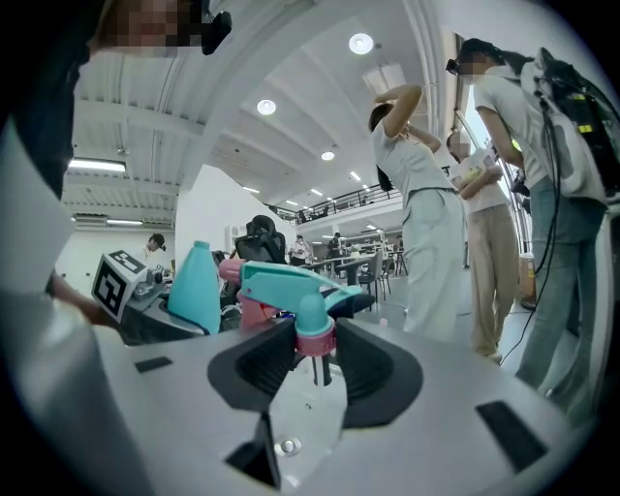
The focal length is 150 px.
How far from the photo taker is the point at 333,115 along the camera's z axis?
4025 millimetres

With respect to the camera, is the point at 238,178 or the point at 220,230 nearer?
the point at 220,230

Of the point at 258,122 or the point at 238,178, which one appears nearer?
the point at 258,122

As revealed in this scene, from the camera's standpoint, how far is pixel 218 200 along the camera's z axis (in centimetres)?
326.7

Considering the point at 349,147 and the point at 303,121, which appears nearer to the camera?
the point at 303,121

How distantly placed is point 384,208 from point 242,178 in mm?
6458

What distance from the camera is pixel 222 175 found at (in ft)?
11.359

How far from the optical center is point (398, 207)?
201.57 inches

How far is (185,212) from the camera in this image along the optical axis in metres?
2.334

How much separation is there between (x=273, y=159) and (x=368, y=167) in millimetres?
4474

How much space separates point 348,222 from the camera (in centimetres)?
631.9

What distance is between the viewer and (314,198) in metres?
7.587

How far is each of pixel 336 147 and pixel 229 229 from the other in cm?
526.9

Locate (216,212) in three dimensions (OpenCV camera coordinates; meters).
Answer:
(-2.470, -0.864, 3.194)

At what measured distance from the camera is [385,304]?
2.088m

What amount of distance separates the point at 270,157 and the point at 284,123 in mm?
1631

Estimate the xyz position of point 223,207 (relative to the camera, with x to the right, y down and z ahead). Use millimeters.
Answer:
(-2416, -1034, 3393)
